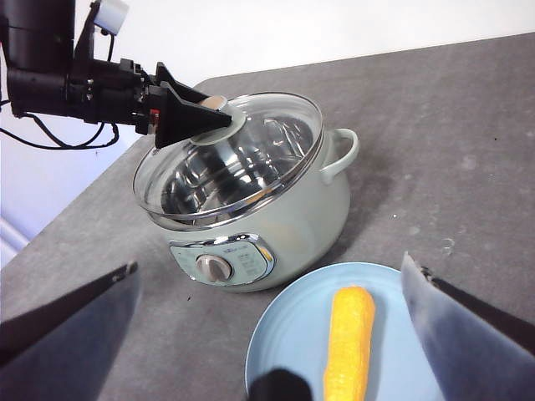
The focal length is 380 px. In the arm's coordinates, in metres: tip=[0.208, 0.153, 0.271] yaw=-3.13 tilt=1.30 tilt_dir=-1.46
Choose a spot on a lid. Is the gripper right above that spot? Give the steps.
Lid: pixel (231, 159)
Spot straight below the gripper: below the picture
Gap right in the picture ≈ -0.121 m
Gap up in the picture ≈ 0.378 m
Picture right, in the arm's axes = (cos(yaw), sin(yaw)) = (cos(-3.13), sin(-3.13)) = (-1.000, -0.012)
Picture up, in the arm's axes = (-sin(yaw), cos(yaw)) = (0.012, -1.000)
Move = gap right * picture right + gap up * picture up = -0.121 * (-1.000, -0.012) + 0.378 * (0.012, -1.000) = (0.126, -0.377) m
New position = tip + move = (0.208, 0.153) + (0.126, -0.377) = (0.334, -0.224) m
Length of the move = sqrt(0.126^2 + (-0.377)^2) = 0.397 m
Lined up (within 0.02 m)? 0.397 >= 0.02, so no
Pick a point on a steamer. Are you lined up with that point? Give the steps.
Steamer: pixel (268, 218)
Spot straight below the gripper: below the picture
Gap right in the picture ≈ -0.052 m
Gap up in the picture ≈ 0.197 m
Picture right, in the arm's axes = (cos(yaw), sin(yaw)) = (cos(-3.13), sin(-3.13)) = (-1.000, -0.012)
Picture up, in the arm's axes = (-sin(yaw), cos(yaw)) = (0.012, -1.000)
Move = gap right * picture right + gap up * picture up = -0.052 * (-1.000, -0.012) + 0.197 * (0.012, -1.000) = (0.054, -0.196) m
New position = tip + move = (0.208, 0.153) + (0.054, -0.196) = (0.262, -0.043) m
Length of the move = sqrt(0.054^2 + (-0.196)^2) = 0.203 m
Lined up (within 0.02 m)? 0.203 >= 0.02, so no
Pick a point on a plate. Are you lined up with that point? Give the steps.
Plate: pixel (285, 333)
Spot straight below the gripper: below the picture
Gap right in the picture ≈ -0.071 m
Gap up in the picture ≈ 0.140 m
Picture right, in the arm's axes = (cos(yaw), sin(yaw)) = (cos(-3.13), sin(-3.13)) = (-1.000, -0.012)
Picture up, in the arm's axes = (-sin(yaw), cos(yaw)) = (0.012, -1.000)
Move = gap right * picture right + gap up * picture up = -0.071 * (-1.000, -0.012) + 0.140 * (0.012, -1.000) = (0.073, -0.139) m
New position = tip + move = (0.208, 0.153) + (0.073, -0.139) = (0.281, 0.014) m
Length of the move = sqrt(0.073^2 + (-0.139)^2) = 0.157 m
Lined up (within 0.02 m)? 0.157 >= 0.02, so no
